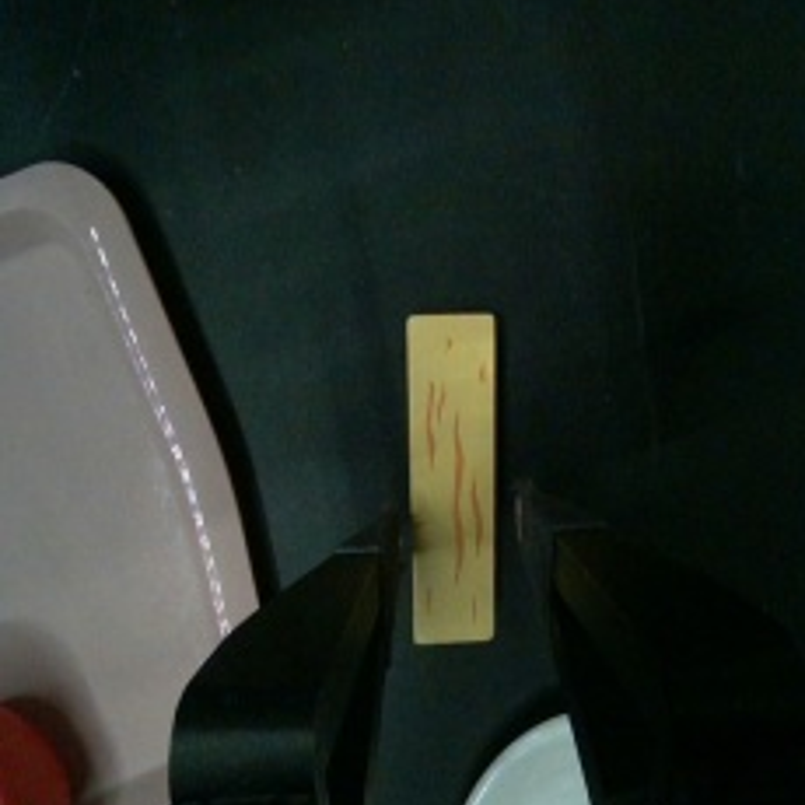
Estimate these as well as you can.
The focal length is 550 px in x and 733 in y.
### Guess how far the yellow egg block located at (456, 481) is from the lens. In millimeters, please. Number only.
171

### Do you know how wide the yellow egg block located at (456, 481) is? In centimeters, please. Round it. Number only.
3

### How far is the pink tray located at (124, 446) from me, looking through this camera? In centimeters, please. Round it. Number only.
17

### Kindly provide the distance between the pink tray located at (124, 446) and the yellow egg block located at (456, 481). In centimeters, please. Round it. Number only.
11

